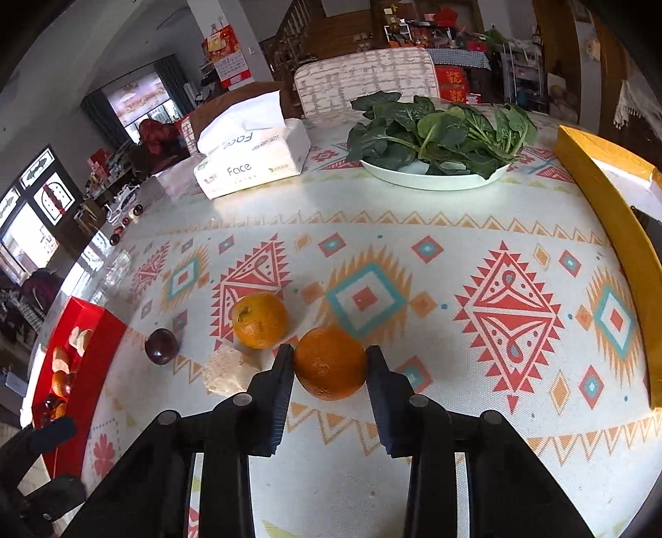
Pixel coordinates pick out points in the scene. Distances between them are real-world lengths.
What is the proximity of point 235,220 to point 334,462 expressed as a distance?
0.245 meters

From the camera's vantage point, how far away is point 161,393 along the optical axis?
0.495 feet

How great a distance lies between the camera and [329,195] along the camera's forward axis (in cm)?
23.4

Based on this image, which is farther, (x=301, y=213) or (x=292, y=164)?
(x=292, y=164)

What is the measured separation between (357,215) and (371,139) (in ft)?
0.254

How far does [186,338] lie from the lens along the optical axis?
0.177 m

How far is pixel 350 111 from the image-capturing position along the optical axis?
40.8 centimetres

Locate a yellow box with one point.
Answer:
(612,215)

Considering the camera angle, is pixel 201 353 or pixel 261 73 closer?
pixel 201 353

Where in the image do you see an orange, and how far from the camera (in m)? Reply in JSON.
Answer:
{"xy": [331, 375], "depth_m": 0.100}

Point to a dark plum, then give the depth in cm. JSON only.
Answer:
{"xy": [161, 346], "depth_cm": 15.5}

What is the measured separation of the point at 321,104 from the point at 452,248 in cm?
68.7

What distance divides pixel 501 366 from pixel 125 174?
4.165m

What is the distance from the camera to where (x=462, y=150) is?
15.2 centimetres

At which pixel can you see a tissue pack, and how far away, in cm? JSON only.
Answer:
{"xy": [253, 162], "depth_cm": 26.0}

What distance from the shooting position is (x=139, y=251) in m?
0.318

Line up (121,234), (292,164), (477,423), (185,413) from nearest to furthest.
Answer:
(477,423), (185,413), (292,164), (121,234)

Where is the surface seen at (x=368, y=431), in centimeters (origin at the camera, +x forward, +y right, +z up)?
(10.7, 2.0, -7.0)

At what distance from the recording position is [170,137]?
101.60 inches

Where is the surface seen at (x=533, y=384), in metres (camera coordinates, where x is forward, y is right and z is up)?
(0.090, 0.106, -0.050)

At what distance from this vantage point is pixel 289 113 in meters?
0.660
